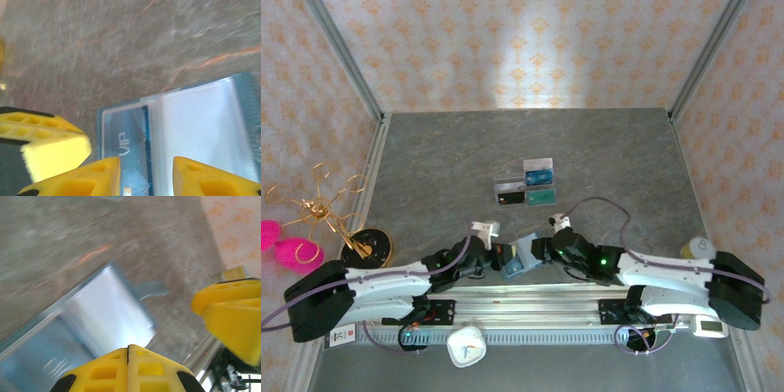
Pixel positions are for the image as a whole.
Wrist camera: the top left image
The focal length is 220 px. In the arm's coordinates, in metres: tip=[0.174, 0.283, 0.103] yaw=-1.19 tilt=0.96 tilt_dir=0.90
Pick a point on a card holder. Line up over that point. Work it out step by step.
Card holder: pixel (199, 125)
Where the gripper would land: (215, 164)
Error right in the image ≈ -0.007 m
Error up in the image ≈ 0.029 m
Image right, in the arm's axes = (cos(yaw), sin(yaw)) = (cos(-1.19), sin(-1.19)) = (0.372, -0.928)
Image up, in the arm's axes = (-sin(yaw), cos(yaw)) = (0.928, 0.372)
Move = error right × image right + error up × image up = -0.007 × (0.372, -0.928) + 0.029 × (0.928, 0.372) = (0.024, 0.017) m
New position = tip + move = (0.174, 0.283) + (0.024, 0.017) = (0.198, 0.300) m
Length of the move = √(0.024² + 0.017²) = 0.029 m
Lined up before moving (within 0.02 m)? 0.029 ≥ 0.02, so no
